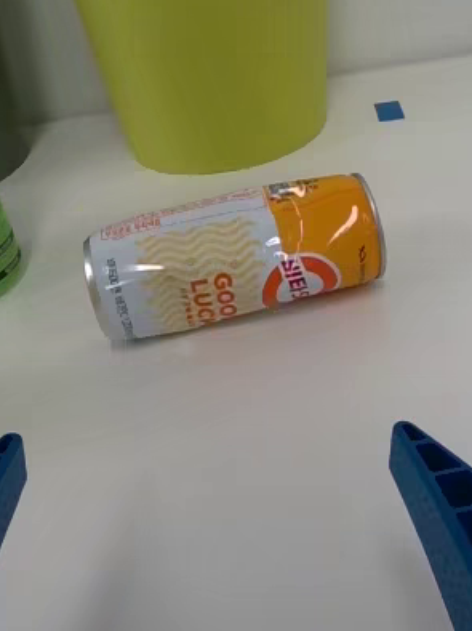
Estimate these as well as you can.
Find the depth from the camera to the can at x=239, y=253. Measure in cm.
It's roughly 27.4 cm from the lens.
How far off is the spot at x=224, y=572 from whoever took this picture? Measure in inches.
Close to 8.0 in.
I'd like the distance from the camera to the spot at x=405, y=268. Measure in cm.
31.3 cm or so.
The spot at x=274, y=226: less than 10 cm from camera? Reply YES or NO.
NO
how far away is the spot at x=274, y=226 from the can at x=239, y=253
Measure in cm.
2.0 cm
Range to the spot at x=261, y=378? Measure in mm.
It's roughly 269 mm from the lens.
